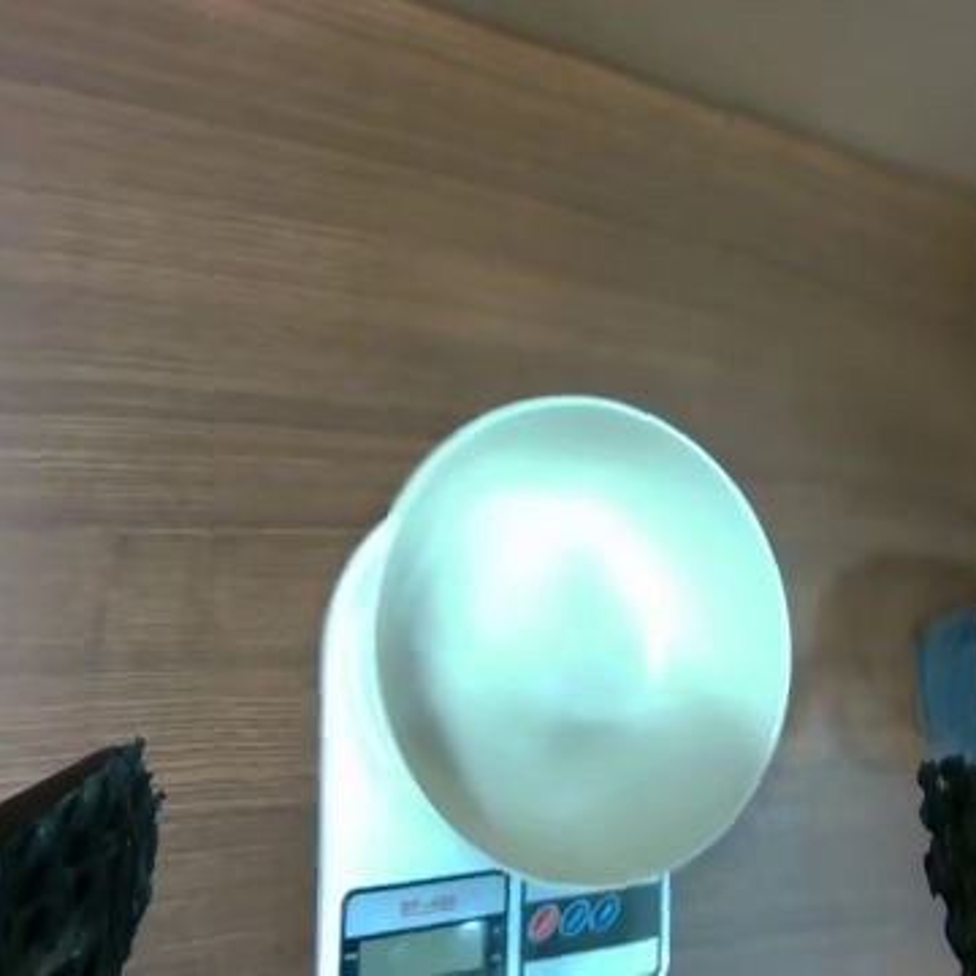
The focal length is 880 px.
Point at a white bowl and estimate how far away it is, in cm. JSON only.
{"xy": [581, 622], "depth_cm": 37.6}
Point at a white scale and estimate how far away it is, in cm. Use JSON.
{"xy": [427, 912], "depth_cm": 33.4}
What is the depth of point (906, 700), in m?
0.501
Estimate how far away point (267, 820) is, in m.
0.336
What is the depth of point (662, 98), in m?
0.512
